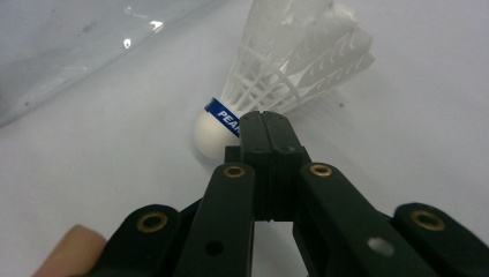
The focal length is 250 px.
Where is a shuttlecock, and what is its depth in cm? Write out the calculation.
Location: (305, 46)
Opposite edges: (245, 28), (294, 108)
Size in pixels = √((294 - 245)² + (108 - 28)²) = 94 px
Actual size ≈ 4.1 cm
Depth = focal length × actual size / size in pixels = 250 × 4.1 / 94 = 10.9 cm
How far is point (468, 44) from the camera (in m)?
0.145
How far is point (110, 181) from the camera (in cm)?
12.4
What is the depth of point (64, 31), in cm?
16.8
